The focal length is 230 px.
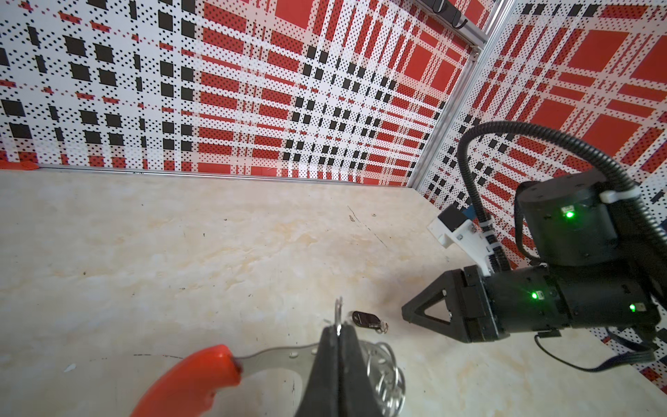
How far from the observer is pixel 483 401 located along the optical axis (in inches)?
11.48

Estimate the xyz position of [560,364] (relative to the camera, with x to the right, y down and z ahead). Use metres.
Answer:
(0.365, 0.244, 0.384)

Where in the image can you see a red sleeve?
(188, 379)

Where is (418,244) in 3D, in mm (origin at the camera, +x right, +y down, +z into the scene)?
(187, 83, 548)

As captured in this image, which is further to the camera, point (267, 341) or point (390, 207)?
point (390, 207)

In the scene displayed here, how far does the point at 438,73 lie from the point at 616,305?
670 mm

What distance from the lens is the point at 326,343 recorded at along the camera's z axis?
81mm

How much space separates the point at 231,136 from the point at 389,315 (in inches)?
18.71

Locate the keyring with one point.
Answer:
(366, 320)

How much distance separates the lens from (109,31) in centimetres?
35.8

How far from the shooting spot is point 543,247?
208 millimetres

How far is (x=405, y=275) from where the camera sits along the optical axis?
1.439 feet

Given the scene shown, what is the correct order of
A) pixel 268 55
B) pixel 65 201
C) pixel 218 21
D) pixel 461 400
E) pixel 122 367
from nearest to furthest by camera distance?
pixel 122 367 → pixel 461 400 → pixel 65 201 → pixel 218 21 → pixel 268 55

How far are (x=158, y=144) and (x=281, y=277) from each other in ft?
1.24

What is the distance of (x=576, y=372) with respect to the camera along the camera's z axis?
1.252ft

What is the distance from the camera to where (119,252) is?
29.4 cm

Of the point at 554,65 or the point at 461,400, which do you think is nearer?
the point at 461,400

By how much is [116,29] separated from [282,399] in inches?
21.04

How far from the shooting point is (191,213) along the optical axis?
1.279ft
